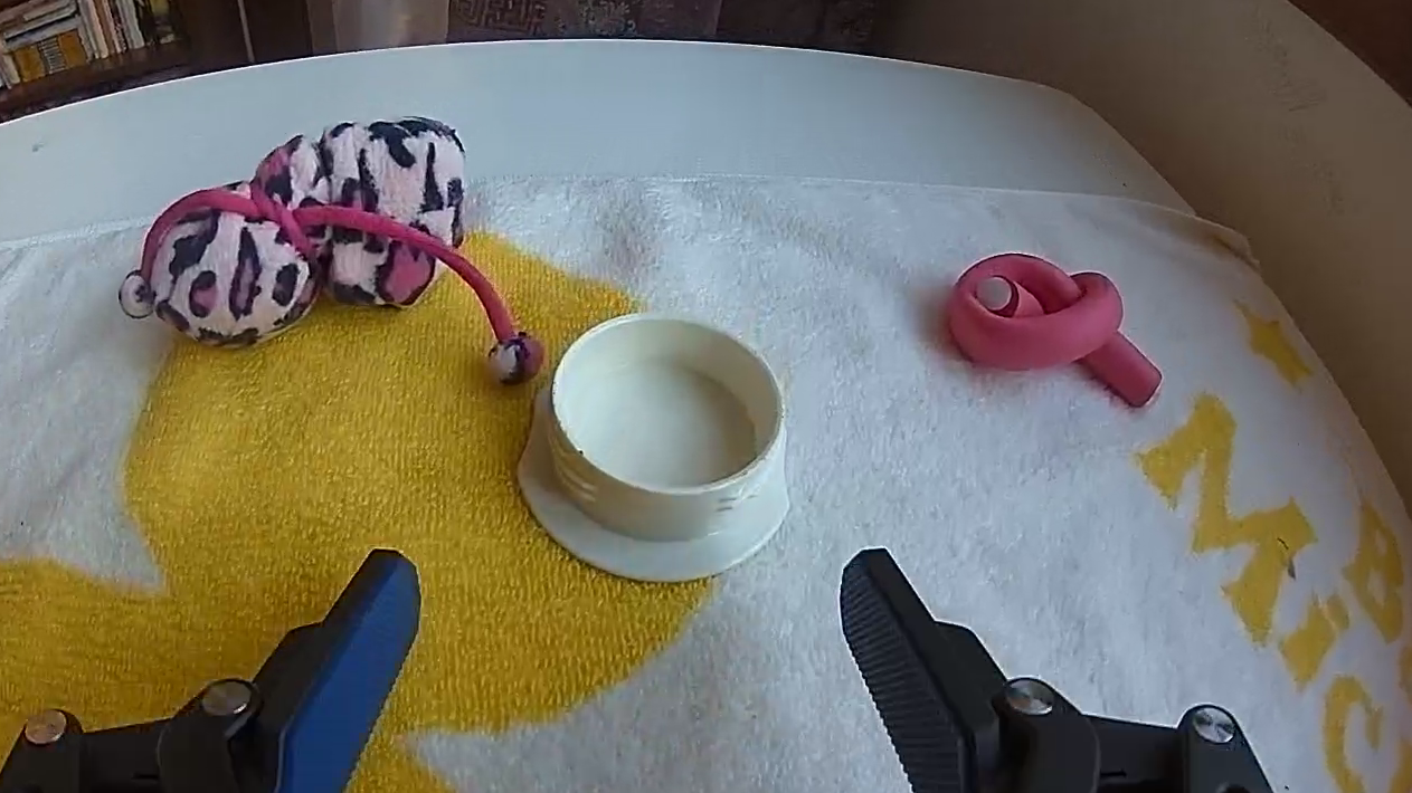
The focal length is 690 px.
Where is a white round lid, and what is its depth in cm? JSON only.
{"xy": [662, 445], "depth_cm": 14.2}
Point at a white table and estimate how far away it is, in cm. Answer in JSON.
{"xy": [618, 91], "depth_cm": 28.9}
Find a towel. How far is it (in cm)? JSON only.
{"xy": [59, 484], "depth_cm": 13.4}
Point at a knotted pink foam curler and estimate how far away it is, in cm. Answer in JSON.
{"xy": [1044, 323], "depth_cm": 17.5}
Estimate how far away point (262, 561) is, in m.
0.133
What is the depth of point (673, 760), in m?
0.115
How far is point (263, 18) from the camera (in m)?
1.237
